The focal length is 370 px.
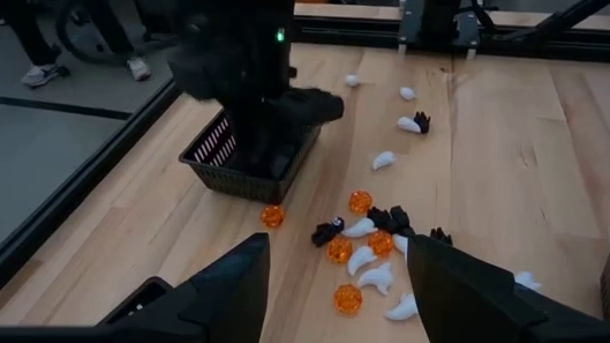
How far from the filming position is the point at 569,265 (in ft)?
1.030

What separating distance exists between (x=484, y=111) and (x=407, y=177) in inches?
6.80

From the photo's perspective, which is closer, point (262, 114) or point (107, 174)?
point (262, 114)

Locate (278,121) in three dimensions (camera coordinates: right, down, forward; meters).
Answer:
(-0.023, -0.042, 0.324)

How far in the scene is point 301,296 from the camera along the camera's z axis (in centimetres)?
31.1

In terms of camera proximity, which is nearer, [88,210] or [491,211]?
[491,211]

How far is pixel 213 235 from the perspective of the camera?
1.203ft

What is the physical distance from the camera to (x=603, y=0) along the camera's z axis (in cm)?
52.2

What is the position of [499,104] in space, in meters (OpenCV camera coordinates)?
(0.263, -0.090, 0.500)

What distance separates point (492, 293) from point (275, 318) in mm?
256

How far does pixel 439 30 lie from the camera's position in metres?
0.600

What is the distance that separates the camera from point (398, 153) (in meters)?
0.440

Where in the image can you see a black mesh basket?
(245, 162)

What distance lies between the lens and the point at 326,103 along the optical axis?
32.3cm

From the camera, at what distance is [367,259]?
326 mm

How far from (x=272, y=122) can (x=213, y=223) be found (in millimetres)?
120

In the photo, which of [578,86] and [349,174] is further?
[578,86]

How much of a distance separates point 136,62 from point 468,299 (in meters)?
2.802
